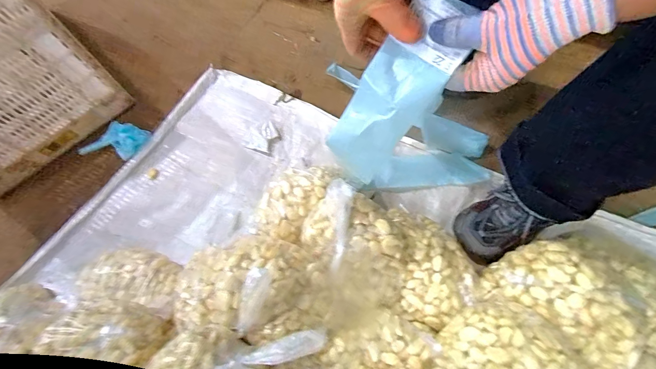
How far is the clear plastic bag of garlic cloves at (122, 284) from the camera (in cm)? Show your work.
Opposite edges: (79, 272), (174, 293)
Real size ≈ 17.5 cm
Size in the image = √((174 - 79)² + (293 - 272)²) = 97 px
Focal length ≈ 300 px
Distance = focal length · real size / size in the image = 300 · 17.5 / 97 = 54.1 cm
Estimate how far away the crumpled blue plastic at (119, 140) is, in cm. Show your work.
Opposite edges: (78, 152), (151, 133)
Real size ≈ 16.9 cm
Size in the image = √((151 - 78)² + (152 - 133)²) = 75 px
Distance = focal length · real size / size in the image = 300 · 16.9 / 75 = 67.6 cm
